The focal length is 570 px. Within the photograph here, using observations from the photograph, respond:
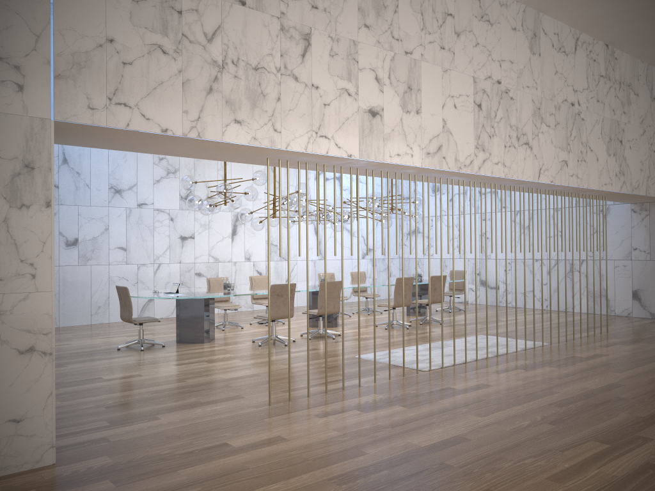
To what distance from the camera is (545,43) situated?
8.42 metres

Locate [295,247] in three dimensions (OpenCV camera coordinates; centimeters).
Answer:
(-86, 6, 1536)

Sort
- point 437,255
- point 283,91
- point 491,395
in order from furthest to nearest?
point 437,255
point 491,395
point 283,91

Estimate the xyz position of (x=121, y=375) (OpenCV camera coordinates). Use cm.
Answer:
(-255, 161, 702)

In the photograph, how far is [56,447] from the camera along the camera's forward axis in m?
4.46

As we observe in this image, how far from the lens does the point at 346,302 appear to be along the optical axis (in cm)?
1647

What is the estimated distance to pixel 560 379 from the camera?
6.61m

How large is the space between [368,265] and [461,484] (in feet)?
44.0

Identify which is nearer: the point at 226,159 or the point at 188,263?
the point at 226,159

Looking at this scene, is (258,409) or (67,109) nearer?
(67,109)

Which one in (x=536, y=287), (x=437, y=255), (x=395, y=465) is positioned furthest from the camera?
(x=437, y=255)

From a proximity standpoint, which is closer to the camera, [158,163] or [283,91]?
[283,91]

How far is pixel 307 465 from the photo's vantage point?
4045 millimetres

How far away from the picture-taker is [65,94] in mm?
4182

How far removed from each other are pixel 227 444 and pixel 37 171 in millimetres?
2501

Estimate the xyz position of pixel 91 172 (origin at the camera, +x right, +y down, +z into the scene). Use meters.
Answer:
(-5.00, -1.54, 12.00)

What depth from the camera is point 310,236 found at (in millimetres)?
15679

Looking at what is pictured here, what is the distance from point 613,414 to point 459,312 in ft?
27.4

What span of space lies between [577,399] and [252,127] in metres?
4.19

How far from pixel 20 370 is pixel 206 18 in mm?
3190

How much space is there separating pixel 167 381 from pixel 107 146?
290 cm

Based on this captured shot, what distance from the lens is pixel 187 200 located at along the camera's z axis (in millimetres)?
9605

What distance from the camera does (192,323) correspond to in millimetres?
9411
